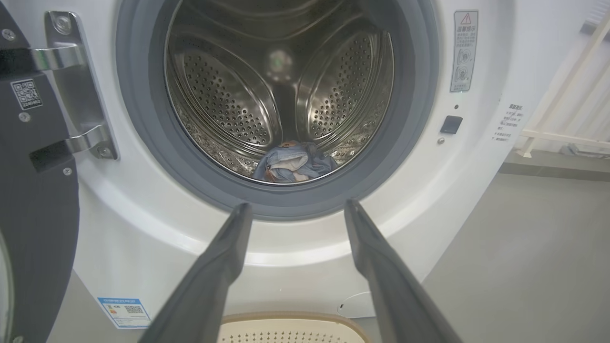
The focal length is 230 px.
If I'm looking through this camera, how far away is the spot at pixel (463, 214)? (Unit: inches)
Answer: Estimated at 13.5 in.
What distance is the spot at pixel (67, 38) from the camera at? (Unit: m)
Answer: Its depth is about 0.184 m.
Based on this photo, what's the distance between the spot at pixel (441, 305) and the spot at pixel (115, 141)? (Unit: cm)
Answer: Roughly 69.2 cm.
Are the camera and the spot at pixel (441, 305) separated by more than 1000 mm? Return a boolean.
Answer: false
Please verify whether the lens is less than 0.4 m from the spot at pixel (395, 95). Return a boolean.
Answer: true
